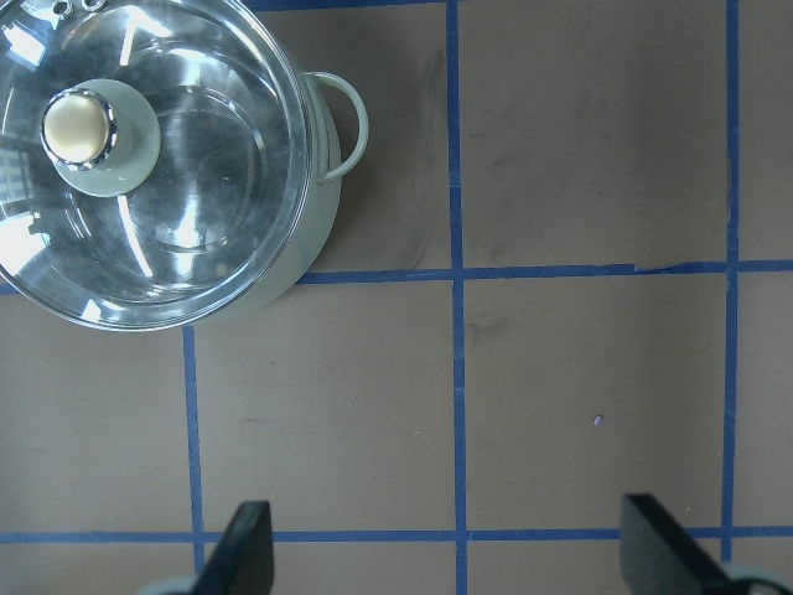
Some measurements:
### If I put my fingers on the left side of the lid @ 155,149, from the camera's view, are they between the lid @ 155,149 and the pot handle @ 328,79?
no

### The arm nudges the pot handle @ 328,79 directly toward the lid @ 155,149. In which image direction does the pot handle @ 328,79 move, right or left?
left

